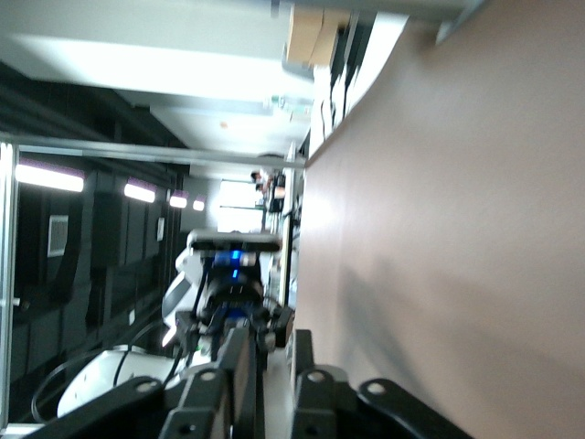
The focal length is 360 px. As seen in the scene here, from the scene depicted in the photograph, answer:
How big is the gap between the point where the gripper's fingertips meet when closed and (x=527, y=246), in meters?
0.160

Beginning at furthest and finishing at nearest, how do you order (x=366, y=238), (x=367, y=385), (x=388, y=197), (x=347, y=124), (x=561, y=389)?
(x=347, y=124)
(x=366, y=238)
(x=388, y=197)
(x=561, y=389)
(x=367, y=385)

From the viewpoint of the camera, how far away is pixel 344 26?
83.8 centimetres

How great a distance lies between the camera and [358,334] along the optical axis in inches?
21.44

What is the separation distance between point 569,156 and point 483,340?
130mm

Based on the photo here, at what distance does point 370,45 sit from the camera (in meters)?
0.592

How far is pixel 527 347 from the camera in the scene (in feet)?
0.658

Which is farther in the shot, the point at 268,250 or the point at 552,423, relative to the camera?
the point at 268,250

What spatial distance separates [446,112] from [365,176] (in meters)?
0.251

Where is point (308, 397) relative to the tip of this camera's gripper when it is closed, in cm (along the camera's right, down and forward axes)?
(1.5, -0.6, -5.7)

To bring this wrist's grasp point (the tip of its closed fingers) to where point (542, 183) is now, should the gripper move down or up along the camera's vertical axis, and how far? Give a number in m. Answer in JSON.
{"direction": "up", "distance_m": 0.081}

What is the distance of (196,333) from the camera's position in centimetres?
35.8

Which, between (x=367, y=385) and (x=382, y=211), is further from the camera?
(x=382, y=211)

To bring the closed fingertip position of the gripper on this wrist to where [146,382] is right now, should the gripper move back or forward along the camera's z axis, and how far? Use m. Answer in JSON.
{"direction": "back", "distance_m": 0.051}

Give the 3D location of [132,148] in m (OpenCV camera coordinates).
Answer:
(-0.638, -0.285, 1.388)

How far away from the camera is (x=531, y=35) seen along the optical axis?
21.3cm

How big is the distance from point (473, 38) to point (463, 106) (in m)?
0.052

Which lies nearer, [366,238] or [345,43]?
[366,238]

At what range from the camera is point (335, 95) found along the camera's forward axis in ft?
2.930

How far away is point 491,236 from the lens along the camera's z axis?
240 millimetres

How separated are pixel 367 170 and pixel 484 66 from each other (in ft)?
0.971

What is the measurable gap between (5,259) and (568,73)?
5.775 feet

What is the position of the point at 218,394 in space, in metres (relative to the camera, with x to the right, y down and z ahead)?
(-0.024, 0.054, 0.109)

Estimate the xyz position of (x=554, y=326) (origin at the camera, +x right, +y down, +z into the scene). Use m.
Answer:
(0.136, 0.055, 0.184)

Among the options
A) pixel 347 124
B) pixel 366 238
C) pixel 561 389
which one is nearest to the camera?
pixel 561 389

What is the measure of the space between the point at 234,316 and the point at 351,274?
30.7 centimetres

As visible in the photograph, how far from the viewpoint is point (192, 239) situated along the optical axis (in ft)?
1.253
